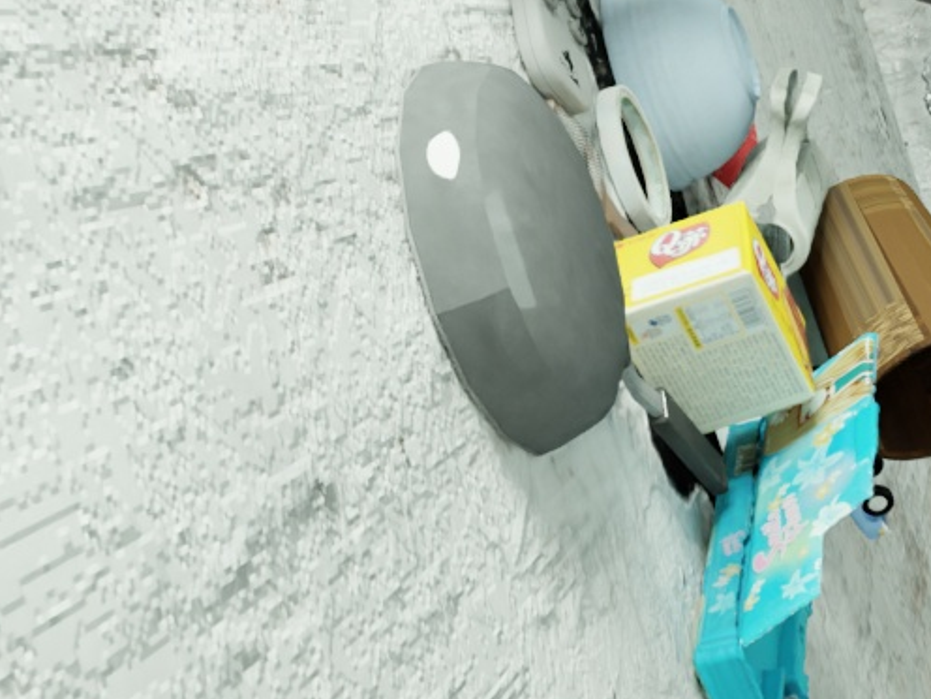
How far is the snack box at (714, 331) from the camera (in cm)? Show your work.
Edges: (680, 221), (746, 422)
Physical size ≈ 11.6 cm
Size in the image = √((746 - 680)² + (422 - 221)²) = 212 px
Focal length ≈ 1720 px
Depth = focal length × physical size / size in the image = 1720 × 11.6 / 212 = 94.1 cm
